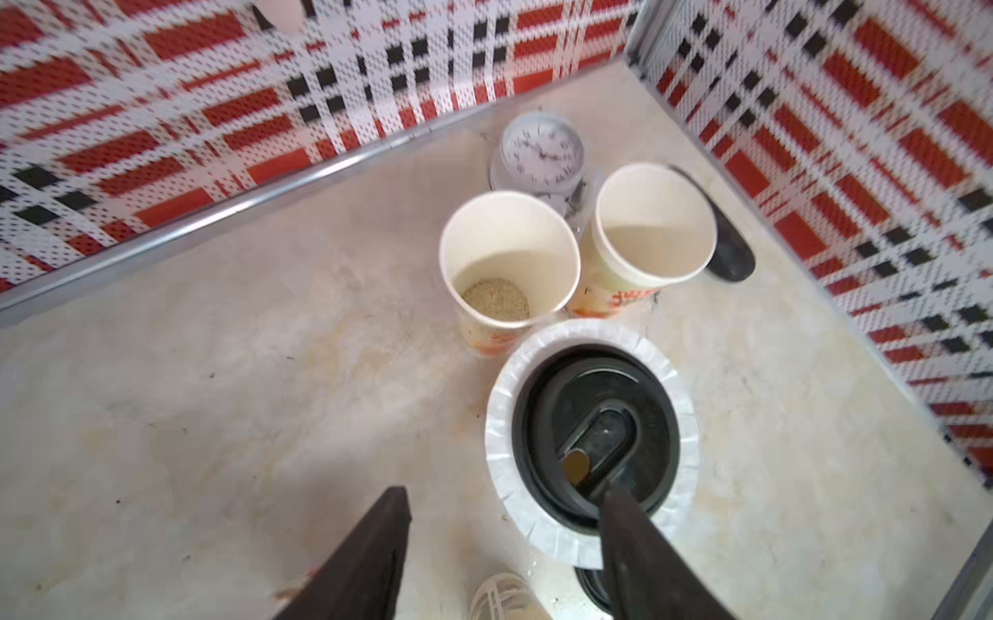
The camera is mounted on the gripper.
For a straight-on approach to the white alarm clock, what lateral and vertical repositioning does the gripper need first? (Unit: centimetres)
right by 4.4 centimeters / up by 4.8 centimeters
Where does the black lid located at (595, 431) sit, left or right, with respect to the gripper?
right
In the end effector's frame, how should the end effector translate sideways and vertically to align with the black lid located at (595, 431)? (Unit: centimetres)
right by 4.8 centimeters / down by 4.8 centimeters
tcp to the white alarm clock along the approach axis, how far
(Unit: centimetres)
37.3 centimeters
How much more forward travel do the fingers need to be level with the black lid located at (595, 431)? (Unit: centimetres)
7.2 centimeters
